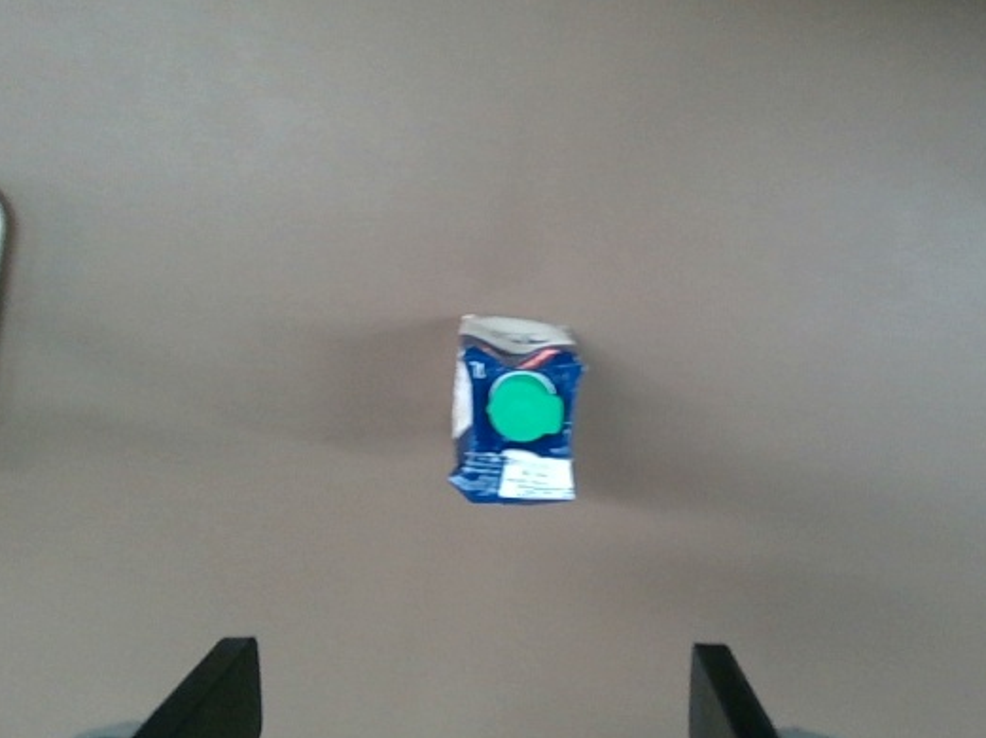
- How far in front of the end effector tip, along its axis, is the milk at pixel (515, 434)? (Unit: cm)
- 19.0 centimetres
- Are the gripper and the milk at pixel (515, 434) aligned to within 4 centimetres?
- yes
